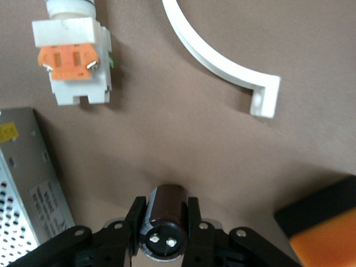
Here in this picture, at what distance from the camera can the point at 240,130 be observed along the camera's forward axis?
0.157 meters

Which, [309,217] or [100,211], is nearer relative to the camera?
[309,217]

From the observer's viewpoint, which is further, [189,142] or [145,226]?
[189,142]

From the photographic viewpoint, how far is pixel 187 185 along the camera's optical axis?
16.7cm

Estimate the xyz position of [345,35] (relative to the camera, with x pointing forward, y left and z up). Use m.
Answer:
(0.142, -0.109, 0.067)

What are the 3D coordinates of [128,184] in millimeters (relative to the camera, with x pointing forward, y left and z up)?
(168, 40, -38)

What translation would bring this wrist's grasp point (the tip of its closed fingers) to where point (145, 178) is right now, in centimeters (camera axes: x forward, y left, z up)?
(0.3, 1.7, 2.9)

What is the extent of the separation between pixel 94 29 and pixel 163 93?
0.058 meters

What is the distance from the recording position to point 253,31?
0.471 ft

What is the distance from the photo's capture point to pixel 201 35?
145mm

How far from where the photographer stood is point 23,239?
0.448 feet

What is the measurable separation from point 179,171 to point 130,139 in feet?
0.146

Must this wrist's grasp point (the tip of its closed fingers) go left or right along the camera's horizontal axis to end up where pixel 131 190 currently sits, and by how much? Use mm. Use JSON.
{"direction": "left", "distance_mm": 28}

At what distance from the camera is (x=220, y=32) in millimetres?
144

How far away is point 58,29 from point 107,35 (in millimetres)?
27

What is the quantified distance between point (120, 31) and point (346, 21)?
0.491 feet

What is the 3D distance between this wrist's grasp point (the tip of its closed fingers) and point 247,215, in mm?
64

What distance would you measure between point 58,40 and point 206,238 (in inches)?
5.29

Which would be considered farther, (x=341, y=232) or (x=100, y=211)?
(x=100, y=211)

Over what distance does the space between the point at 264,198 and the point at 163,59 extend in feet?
0.422

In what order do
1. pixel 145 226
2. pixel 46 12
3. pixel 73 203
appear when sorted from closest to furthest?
1. pixel 145 226
2. pixel 46 12
3. pixel 73 203

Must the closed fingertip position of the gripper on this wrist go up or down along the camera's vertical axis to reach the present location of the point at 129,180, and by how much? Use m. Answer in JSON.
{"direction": "up", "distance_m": 0.028}

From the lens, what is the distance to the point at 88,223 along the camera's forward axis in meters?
0.176

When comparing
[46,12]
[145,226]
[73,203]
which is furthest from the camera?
[73,203]

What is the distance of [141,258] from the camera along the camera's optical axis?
0.594ft

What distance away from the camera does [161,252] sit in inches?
5.03

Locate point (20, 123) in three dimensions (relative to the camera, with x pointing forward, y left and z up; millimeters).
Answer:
(144, 108, 8)
